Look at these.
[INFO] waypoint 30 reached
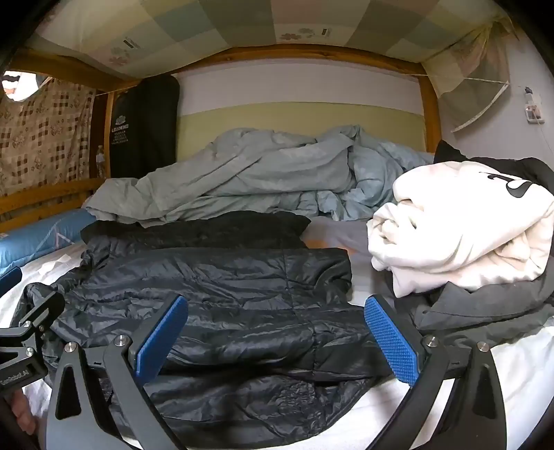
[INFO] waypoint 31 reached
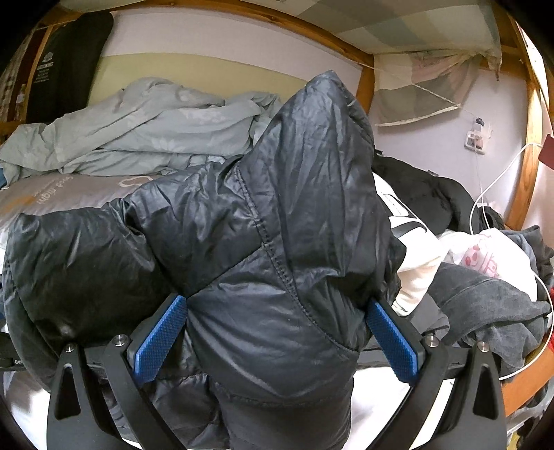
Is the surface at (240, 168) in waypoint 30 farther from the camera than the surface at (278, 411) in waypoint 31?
yep
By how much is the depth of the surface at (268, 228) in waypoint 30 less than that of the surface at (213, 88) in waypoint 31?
327 mm
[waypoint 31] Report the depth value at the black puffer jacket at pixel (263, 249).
99 mm
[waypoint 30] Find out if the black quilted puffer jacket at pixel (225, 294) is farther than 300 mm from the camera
nope
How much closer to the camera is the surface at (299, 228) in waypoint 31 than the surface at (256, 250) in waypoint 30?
210 mm
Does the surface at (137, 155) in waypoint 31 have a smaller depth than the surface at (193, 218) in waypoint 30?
yep
